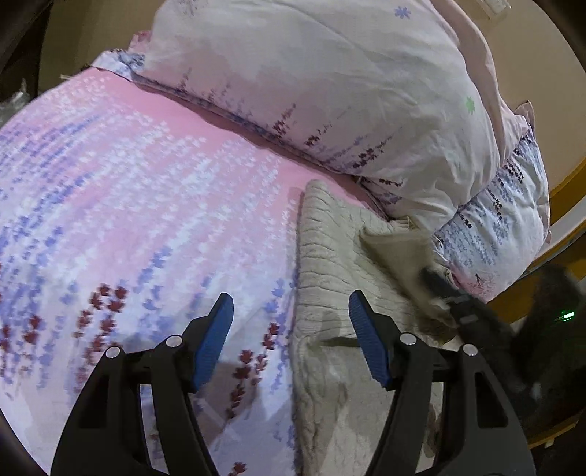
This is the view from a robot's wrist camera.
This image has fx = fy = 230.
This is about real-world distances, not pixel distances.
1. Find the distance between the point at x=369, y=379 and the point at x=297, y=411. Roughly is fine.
70 millimeters
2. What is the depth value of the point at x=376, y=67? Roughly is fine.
150 millimeters
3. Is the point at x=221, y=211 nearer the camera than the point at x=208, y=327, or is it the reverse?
the point at x=208, y=327
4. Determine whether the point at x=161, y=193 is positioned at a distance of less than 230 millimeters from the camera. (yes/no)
yes
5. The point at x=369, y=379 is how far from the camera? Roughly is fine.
151 millimeters
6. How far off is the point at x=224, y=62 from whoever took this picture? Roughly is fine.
152 millimeters
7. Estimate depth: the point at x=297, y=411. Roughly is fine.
114 millimeters
